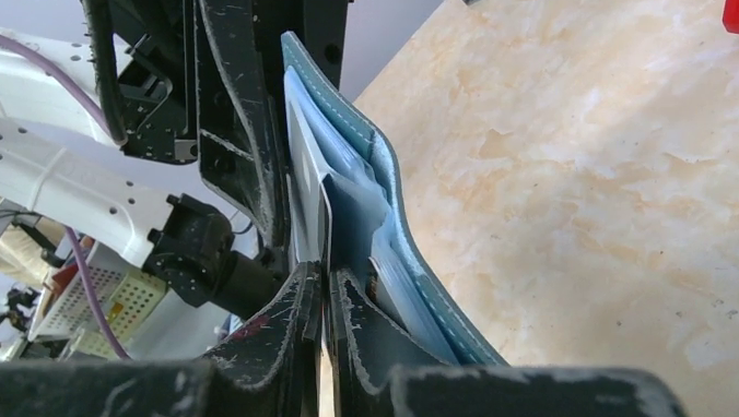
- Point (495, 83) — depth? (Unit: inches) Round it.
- 17 inches
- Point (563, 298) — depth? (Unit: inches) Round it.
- 11 inches
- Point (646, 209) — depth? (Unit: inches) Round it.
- 10 inches
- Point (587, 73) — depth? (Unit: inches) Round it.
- 14 inches
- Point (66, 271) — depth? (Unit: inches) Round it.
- 31 inches
